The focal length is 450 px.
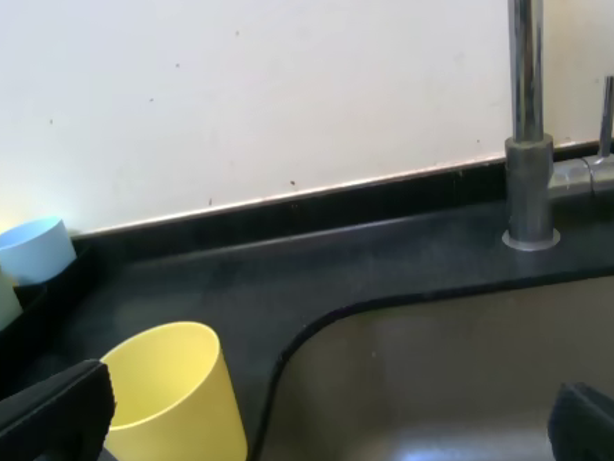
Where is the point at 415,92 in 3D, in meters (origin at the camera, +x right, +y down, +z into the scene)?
(0.112, -0.143, 0.462)

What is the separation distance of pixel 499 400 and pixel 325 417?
0.128m

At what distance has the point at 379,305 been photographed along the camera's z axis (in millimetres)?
330

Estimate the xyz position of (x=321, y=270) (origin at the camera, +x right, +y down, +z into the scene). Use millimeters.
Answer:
(14, 37, 411)

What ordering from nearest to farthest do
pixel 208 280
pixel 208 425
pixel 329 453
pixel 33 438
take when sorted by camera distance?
pixel 33 438 < pixel 208 425 < pixel 329 453 < pixel 208 280

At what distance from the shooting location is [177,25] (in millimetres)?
473

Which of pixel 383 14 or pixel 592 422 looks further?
pixel 383 14

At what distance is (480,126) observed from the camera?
465mm

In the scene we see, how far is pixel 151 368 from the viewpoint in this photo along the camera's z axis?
284 millimetres

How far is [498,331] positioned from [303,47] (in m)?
0.330

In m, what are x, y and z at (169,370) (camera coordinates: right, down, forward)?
(-0.087, 0.088, 0.289)

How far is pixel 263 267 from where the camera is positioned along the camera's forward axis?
44.5 centimetres

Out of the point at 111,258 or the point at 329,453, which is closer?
the point at 329,453

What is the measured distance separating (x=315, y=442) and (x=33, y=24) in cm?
50.5

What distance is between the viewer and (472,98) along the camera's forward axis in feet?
1.491

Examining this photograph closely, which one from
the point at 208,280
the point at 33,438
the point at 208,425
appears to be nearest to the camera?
the point at 33,438

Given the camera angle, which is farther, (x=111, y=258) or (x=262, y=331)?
(x=111, y=258)

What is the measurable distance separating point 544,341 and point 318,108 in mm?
321

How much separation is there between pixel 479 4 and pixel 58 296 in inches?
20.07

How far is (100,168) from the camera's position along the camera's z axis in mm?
566

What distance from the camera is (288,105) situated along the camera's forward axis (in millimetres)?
498

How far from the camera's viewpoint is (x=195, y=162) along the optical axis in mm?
544

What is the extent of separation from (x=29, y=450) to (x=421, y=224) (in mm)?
390
